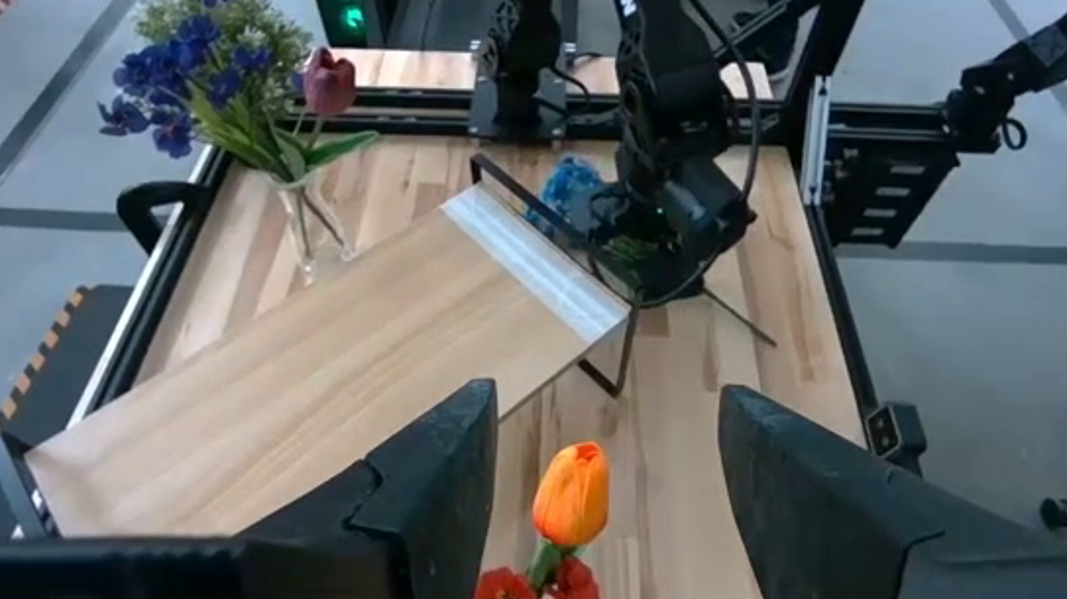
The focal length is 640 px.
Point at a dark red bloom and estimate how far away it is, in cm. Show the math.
Position in the image: (331, 73)
Edges: (329, 50), (329, 114)
Apparent size = 114 - 50 = 64 px
True size: about 4.3 cm
Depth = focal length * true size / apparent size = 640 * 4.3 / 64 = 43.0 cm
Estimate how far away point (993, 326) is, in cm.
174.5
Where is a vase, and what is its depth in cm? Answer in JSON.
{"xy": [305, 201], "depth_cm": 61.4}
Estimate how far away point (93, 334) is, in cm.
158.7
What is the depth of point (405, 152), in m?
0.83
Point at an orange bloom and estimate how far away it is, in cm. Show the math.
Position in the image: (570, 497)
Edges: (570, 446), (570, 546)
Apparent size = 546 - 446 = 100 px
True size: about 4.3 cm
Depth = focal length * true size / apparent size = 640 * 4.3 / 100 = 27.5 cm
